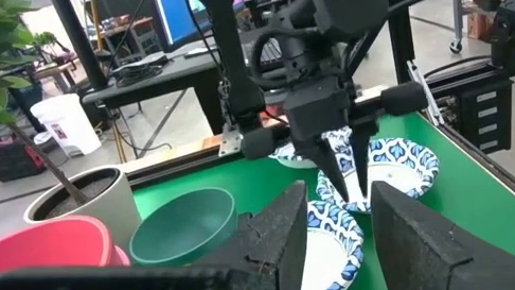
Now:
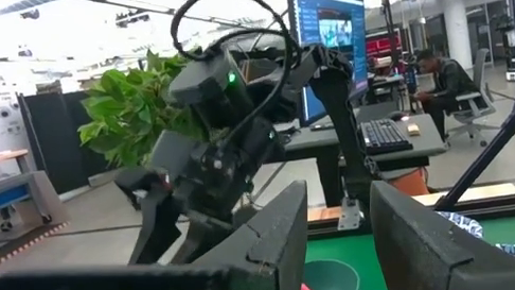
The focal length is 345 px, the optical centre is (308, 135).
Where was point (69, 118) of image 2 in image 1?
out of view
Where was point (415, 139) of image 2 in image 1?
hidden
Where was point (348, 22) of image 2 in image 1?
out of view
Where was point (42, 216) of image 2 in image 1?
out of view
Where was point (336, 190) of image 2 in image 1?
[218, 117]
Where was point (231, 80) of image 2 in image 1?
moved
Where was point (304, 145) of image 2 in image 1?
[177, 74]
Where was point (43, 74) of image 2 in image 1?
out of view
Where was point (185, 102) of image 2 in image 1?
moved
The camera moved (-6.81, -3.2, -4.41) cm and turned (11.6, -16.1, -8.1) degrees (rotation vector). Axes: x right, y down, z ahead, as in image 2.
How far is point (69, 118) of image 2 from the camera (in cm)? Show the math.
Match in image 1: out of view, so can't triangulate
Depth by eye ≈ 508.1 cm
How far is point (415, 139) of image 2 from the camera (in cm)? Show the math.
Match in image 1: hidden, so can't triangulate
Depth by eye ≈ 129.4 cm
